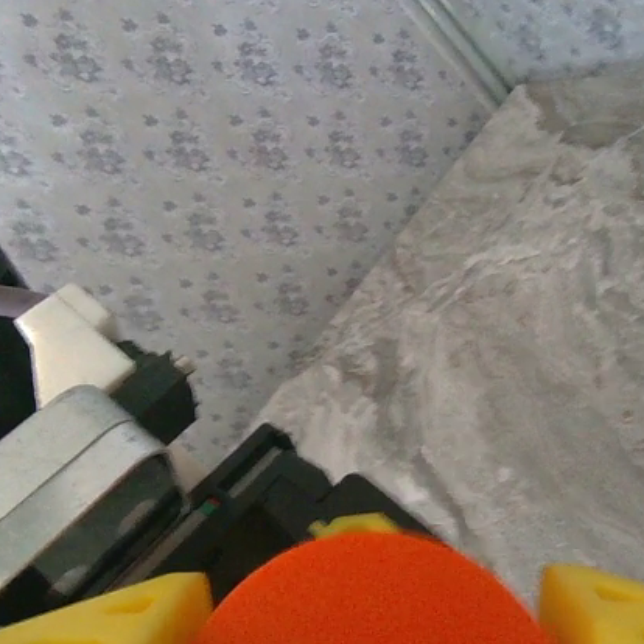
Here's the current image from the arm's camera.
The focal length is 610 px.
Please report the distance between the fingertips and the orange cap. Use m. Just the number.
0.023
